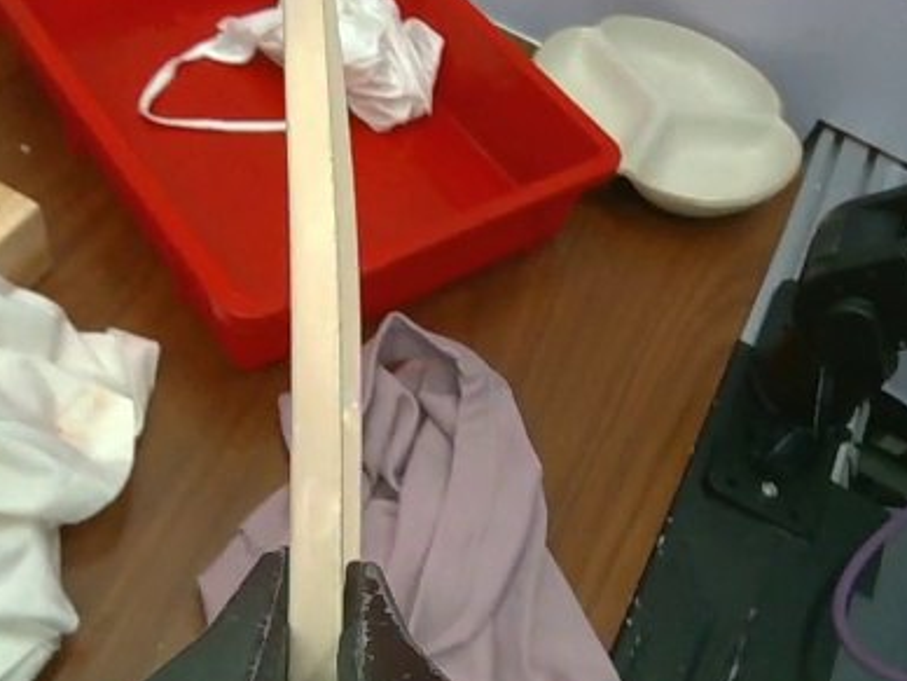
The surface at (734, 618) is 0 millimetres above the work surface.
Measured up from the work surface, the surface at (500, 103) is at 42 millimetres.
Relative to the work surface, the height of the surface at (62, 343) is 19 millimetres.
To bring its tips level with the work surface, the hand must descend 310 millimetres.
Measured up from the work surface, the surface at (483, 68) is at 53 millimetres.
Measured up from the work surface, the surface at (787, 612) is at 0 millimetres.
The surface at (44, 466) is 52 millimetres above the work surface.
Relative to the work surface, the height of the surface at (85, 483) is 45 millimetres.
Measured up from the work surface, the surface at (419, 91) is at 32 millimetres.
